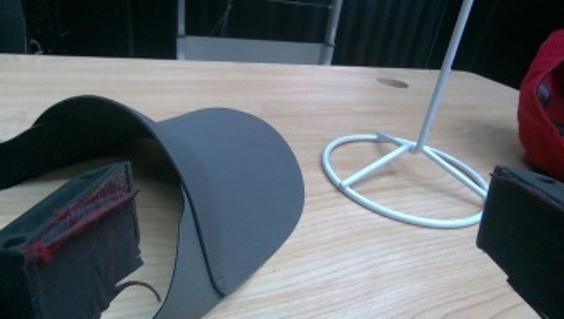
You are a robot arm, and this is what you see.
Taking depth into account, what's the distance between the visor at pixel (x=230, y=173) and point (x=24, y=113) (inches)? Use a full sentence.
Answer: The distance separating the visor at pixel (x=230, y=173) and point (x=24, y=113) is roughly 8.7 inches.
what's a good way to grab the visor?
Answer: pinch the brim by its edge
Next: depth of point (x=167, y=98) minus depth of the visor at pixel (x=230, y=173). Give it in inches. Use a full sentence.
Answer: Depth-wise, point (x=167, y=98) exceeds the visor at pixel (x=230, y=173) by 6.5 inches.
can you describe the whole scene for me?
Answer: a light wood-grain table fills most of the view, with a grey visor on the left, a white metal stand with a round base to its right, and a red fabric item partly cut off at the right edge. two dark gripper jaws poke in from the lower left and right, the left one with reddish fuzz on it. the background behind the table is dark, with a pale metal frame at the top.
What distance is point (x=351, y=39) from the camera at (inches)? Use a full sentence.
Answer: The distance from the camera to point (x=351, y=39) is 95.8 inches.
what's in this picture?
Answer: a gripper's dark jaws are over a light wooden table with a grey sun visor, a white wire stand and something red at the right edge.
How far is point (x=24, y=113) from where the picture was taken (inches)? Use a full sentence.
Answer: In camera coordinates, point (x=24, y=113) has a depth of 12.2 inches.
